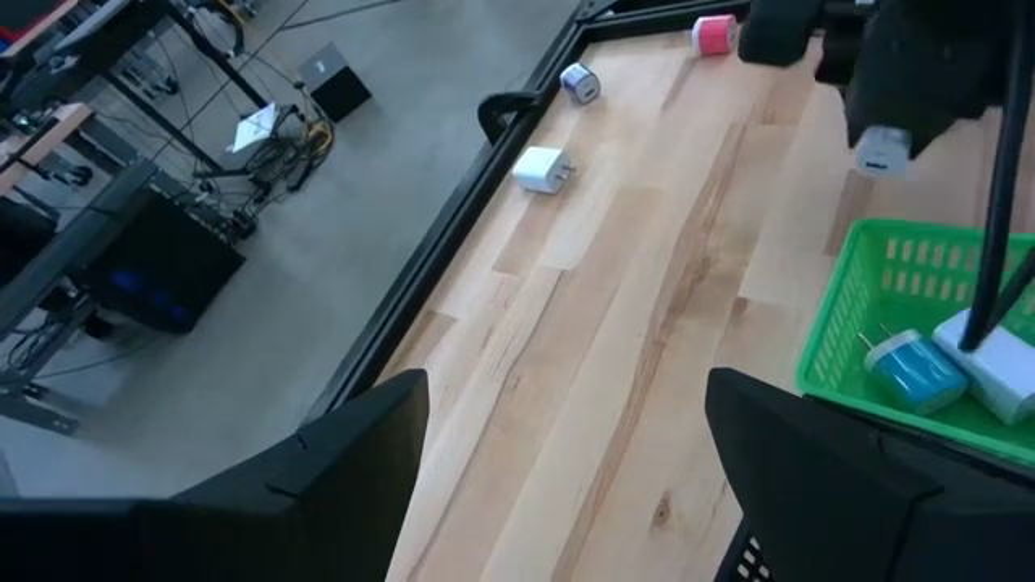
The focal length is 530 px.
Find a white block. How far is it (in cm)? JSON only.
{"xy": [1008, 371], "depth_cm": 24.1}
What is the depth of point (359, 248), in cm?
227.3
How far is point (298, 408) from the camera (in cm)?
186.0
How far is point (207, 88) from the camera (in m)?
3.986
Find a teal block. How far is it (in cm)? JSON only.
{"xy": [911, 371], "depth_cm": 26.3}
